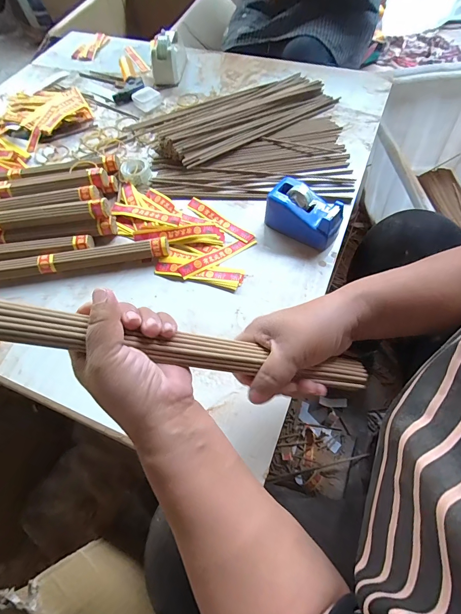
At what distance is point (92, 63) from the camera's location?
2.419 ft

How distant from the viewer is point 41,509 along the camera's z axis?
591 mm

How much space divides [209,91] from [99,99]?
8.84 inches

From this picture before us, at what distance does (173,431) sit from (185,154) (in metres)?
0.448

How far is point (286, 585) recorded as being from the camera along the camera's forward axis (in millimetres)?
209

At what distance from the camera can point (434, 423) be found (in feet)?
0.693

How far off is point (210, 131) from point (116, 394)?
0.490 m

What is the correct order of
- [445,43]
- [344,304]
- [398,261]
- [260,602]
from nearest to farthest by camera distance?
[260,602]
[344,304]
[398,261]
[445,43]

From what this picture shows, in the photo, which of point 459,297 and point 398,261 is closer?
point 459,297

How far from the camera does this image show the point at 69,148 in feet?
1.915

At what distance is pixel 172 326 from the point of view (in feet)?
0.794

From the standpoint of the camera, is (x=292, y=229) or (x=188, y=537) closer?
(x=188, y=537)

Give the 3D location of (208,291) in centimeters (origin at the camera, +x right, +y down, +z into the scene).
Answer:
(-2.9, -2.0, 42.0)

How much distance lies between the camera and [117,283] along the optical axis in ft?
1.420

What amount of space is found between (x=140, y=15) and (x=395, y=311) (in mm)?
1355

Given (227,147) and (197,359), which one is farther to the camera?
(227,147)

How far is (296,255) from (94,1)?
1.161 metres

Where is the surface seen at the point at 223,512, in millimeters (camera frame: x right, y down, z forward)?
(-5, 139, 217)

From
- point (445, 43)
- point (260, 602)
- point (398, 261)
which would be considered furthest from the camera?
point (445, 43)

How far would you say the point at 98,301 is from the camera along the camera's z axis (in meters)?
0.225

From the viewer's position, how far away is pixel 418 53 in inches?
53.07

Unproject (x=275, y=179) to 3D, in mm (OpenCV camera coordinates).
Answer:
(70, -201, 508)

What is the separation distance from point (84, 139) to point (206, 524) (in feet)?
2.103
